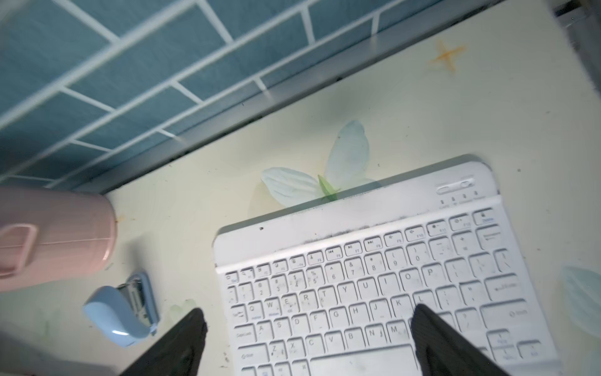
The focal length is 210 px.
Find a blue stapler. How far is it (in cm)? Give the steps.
Pixel: (120, 308)
Endpoints: (112, 287), (135, 343)
Apparent span = √((135 - 112)² + (343 - 287)²) = 61 px
Physical span ≈ 5.4 cm
Distance = focal length × physical span / apparent span = 210 × 5.4 / 61 = 18.6 cm
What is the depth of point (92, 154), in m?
0.232
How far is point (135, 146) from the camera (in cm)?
24.2
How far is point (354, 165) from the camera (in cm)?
19.3
